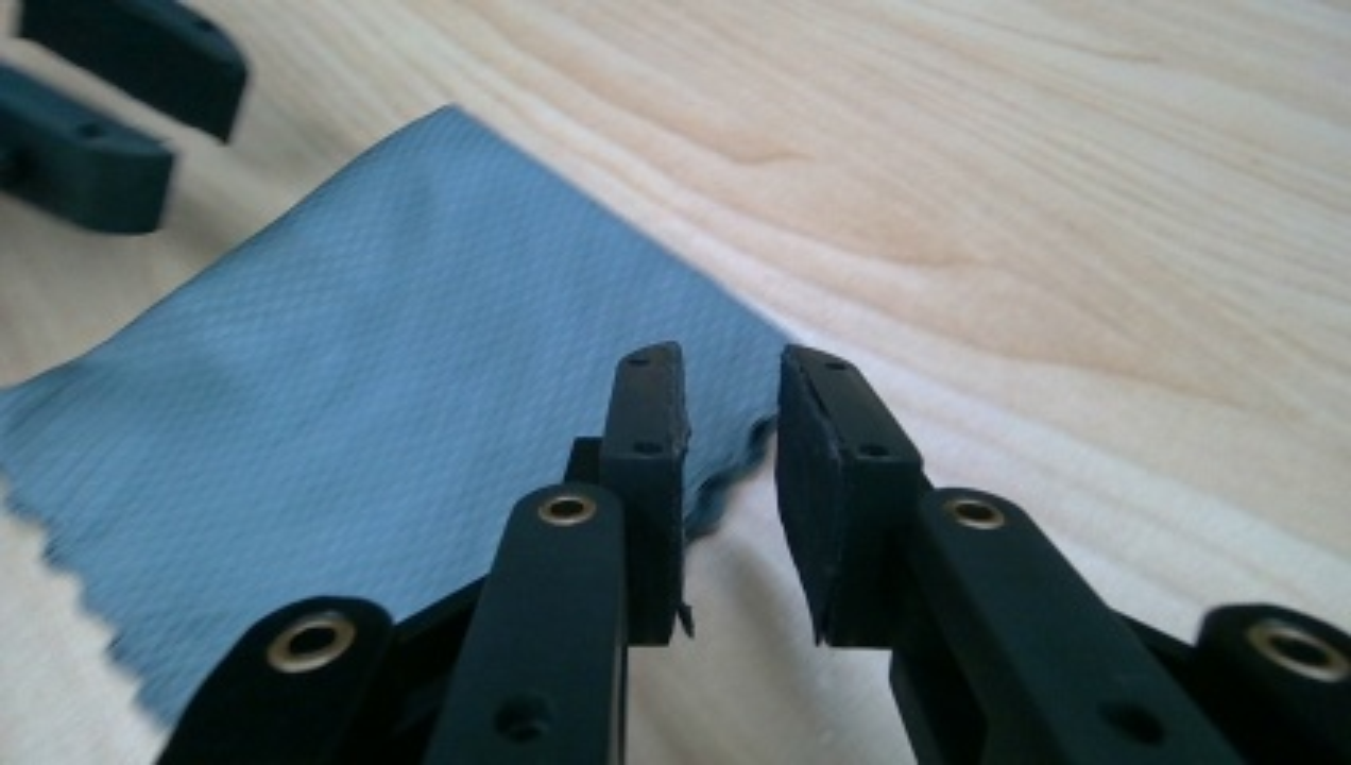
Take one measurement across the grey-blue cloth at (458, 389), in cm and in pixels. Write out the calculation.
Actual size ~ 12.9 cm
Edge pixels: (110, 618), (667, 252)
Apparent size = sqrt((667 - 110)**2 + (618 - 252)**2) = 666 px
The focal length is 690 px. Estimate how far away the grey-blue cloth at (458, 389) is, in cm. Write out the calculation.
Distance = focal length * actual size / apparent size = 690 * 12.9 / 666 = 13.4 cm
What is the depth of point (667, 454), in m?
0.074
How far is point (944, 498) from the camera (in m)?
0.074
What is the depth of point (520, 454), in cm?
13.6
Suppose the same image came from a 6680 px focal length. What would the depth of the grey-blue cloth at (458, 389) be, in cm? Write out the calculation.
Distance = focal length * actual size / apparent size = 6680 * 12.9 / 666 = 129.4 cm
